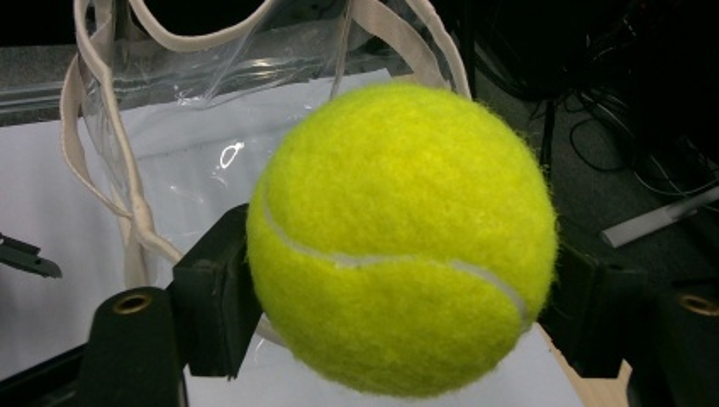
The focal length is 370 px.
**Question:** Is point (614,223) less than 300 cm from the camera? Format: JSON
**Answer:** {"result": true}

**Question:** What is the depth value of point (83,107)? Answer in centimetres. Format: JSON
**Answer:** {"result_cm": 20.5}

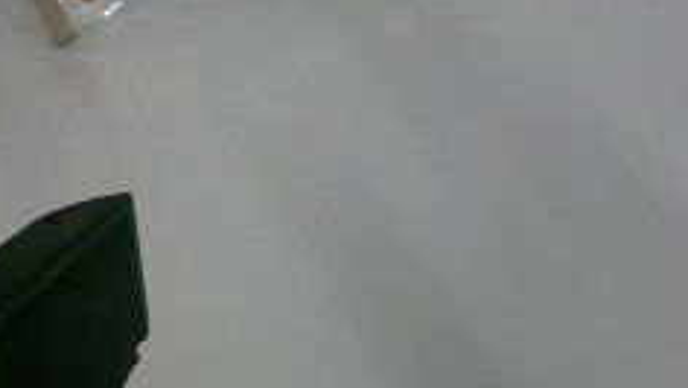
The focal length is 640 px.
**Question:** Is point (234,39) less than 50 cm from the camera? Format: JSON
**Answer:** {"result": true}

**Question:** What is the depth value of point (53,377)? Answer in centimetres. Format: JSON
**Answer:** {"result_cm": 7.0}

